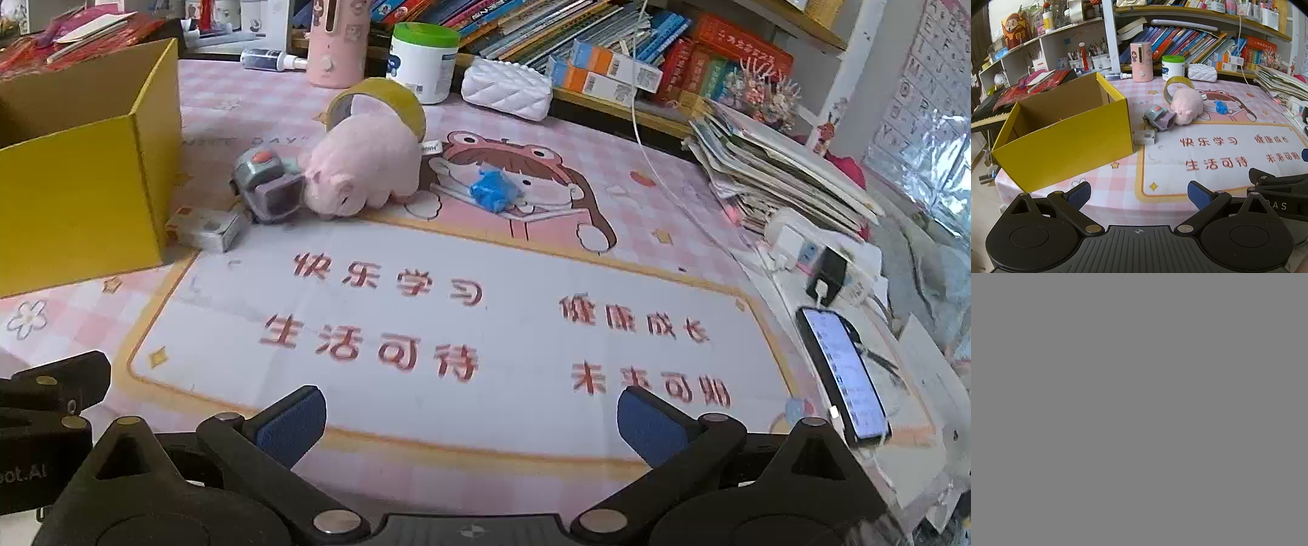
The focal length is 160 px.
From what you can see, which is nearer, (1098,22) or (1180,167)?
(1180,167)

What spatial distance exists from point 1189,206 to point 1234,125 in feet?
0.866

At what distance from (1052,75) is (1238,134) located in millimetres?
785

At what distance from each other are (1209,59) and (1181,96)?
1.540 ft

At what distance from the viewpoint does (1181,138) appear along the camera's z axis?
0.332 meters

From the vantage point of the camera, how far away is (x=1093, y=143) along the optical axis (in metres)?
0.246

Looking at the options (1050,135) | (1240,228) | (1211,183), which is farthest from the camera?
(1211,183)

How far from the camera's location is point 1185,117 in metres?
0.330

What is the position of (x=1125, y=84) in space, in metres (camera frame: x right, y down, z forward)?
(-0.056, -0.240, 0.589)

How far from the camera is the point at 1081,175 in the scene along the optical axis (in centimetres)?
27.4

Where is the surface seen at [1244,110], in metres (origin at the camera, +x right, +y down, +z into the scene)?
(0.330, -0.110, 0.411)

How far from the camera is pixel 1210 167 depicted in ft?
0.882

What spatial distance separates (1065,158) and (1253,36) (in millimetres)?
1106

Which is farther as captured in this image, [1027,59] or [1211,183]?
[1027,59]

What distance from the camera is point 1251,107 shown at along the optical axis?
1.396 feet

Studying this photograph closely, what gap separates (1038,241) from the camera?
0.044 metres

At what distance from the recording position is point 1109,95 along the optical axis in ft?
1.039

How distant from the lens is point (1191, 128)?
35.5cm

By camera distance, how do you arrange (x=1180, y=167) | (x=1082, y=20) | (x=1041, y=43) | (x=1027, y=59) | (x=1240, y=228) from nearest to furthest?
(x=1240, y=228) → (x=1180, y=167) → (x=1082, y=20) → (x=1041, y=43) → (x=1027, y=59)

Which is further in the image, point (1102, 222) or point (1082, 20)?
point (1082, 20)

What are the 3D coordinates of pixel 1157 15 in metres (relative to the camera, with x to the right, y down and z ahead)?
(0.079, -0.609, 0.544)

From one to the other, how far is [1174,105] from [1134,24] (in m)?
0.501

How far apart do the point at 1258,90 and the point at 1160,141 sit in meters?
0.597
